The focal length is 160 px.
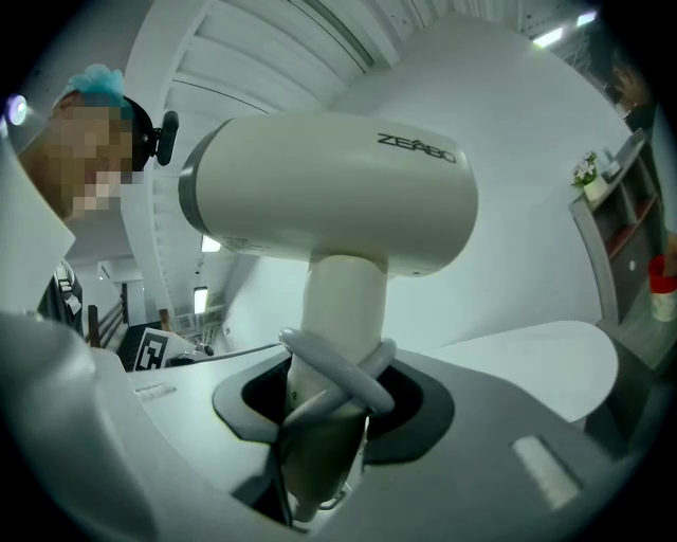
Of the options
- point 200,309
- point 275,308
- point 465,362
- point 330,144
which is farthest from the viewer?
point 200,309

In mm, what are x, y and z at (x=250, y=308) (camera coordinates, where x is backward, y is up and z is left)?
(-2172, -572, 1273)

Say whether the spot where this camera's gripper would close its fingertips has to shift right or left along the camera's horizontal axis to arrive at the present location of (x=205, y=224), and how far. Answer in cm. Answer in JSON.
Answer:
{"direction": "left", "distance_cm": 6.6}

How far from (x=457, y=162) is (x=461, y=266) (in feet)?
2.52

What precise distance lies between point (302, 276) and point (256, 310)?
1.19m

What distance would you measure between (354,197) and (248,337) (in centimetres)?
307.9

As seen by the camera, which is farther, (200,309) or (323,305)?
(200,309)

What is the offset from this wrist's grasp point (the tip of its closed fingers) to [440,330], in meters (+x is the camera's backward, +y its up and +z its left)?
(-0.593, -0.257, -0.541)

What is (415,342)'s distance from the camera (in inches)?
30.98

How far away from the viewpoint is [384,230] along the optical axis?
0.219 feet

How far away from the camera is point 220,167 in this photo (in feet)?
0.18

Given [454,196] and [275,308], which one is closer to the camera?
[454,196]

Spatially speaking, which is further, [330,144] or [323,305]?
[323,305]

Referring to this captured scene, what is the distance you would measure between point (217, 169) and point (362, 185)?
6.6cm

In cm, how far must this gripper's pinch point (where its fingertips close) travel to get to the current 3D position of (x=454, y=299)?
79.5

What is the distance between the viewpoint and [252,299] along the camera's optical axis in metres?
2.08

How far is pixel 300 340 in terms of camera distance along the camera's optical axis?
68 millimetres

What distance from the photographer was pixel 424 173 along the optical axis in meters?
0.06

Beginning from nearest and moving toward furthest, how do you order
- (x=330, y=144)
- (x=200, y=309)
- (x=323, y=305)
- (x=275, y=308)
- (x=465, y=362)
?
(x=330, y=144), (x=323, y=305), (x=465, y=362), (x=275, y=308), (x=200, y=309)

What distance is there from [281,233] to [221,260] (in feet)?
9.08

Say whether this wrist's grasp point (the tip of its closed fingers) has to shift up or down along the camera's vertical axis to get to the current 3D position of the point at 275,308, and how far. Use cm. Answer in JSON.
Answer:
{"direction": "down", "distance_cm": 37.2}

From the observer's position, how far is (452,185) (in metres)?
0.06

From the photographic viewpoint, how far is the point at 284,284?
1.50 meters

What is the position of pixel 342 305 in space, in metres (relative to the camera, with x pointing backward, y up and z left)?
(-0.073, -0.016, -0.003)

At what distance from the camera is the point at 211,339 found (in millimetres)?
3797

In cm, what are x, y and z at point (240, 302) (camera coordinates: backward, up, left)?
(-244.7, -54.5, 161.6)
